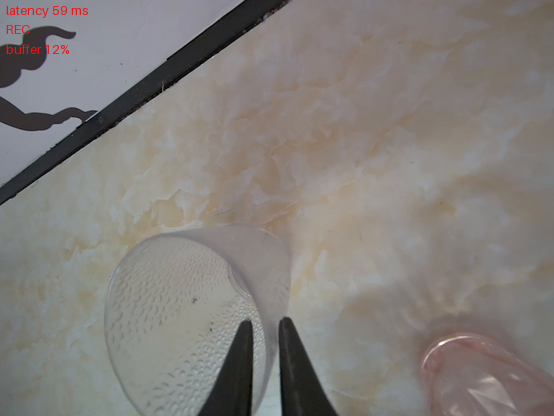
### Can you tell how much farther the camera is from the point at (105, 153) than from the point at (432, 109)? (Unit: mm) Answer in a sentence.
My estimate is 77 mm.

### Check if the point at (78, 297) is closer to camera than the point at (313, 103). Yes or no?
no

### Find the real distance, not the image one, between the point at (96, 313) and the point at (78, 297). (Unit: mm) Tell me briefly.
Straight line: 30 mm.

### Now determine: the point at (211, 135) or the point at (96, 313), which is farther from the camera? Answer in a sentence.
It's the point at (96, 313).

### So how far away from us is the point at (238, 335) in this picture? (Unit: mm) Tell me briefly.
84 mm, roughly.

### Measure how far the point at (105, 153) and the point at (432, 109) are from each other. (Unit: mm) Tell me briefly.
Close to 287 mm.

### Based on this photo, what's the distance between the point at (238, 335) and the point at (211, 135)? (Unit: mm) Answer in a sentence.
I get 157 mm.

